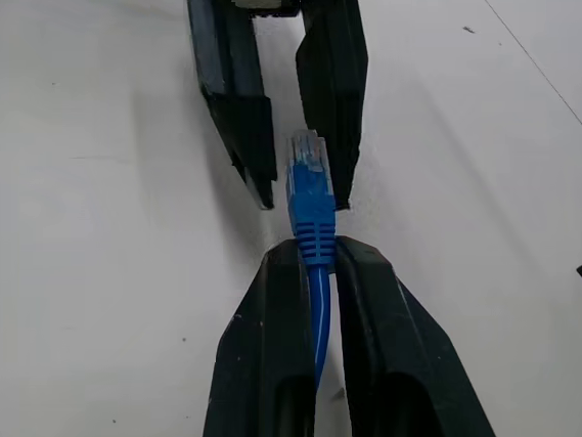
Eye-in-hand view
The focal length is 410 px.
Q: Which one is farther, camera-wise: the spot at pixel (381, 302) or the spot at pixel (561, 89)? Format: JSON
A: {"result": "spot at pixel (561, 89)"}
Q: What depth would a depth sensor at the camera report for the spot at pixel (266, 159) (inches)? Format: JSON
A: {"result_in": 4.3}
Q: How long would a straight line from the spot at pixel (305, 105) to the spot at pixel (381, 357) be (inches)? Format: JSON
A: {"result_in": 4.0}
Q: Find which of the spot at pixel (381, 357) and the spot at pixel (389, 187) lies farther from the camera. Format: JSON
A: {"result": "spot at pixel (389, 187)"}
Q: What is the depth value of the spot at pixel (305, 105) (inches)? Format: JSON
A: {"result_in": 5.6}
Q: Let me know the depth of the spot at pixel (464, 139). (Unit: inches) Format: JSON
A: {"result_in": 9.1}
